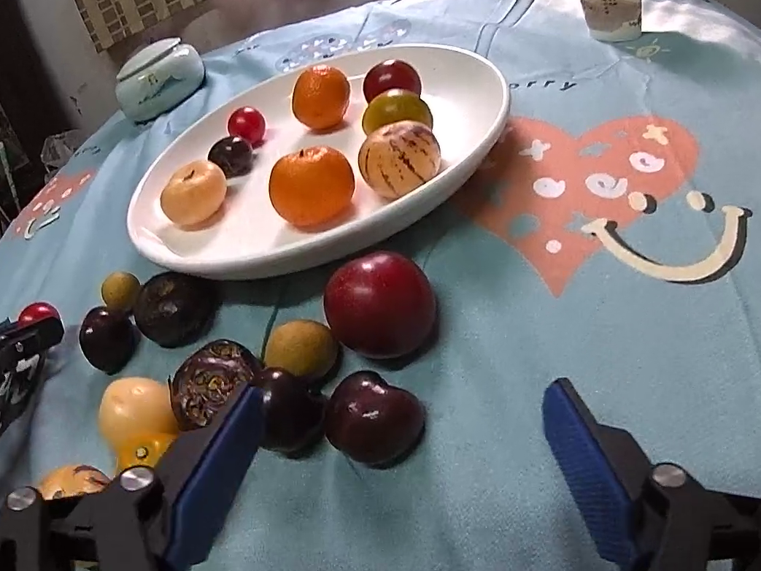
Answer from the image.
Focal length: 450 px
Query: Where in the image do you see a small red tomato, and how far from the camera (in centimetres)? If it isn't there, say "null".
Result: <247, 125>, 31 centimetres
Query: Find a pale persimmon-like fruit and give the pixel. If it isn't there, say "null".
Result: <194, 194>
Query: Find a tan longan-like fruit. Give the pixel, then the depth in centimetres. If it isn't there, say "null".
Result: <300, 351>, 16 centimetres
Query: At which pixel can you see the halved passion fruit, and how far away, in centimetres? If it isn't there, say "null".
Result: <211, 382>, 16 centimetres
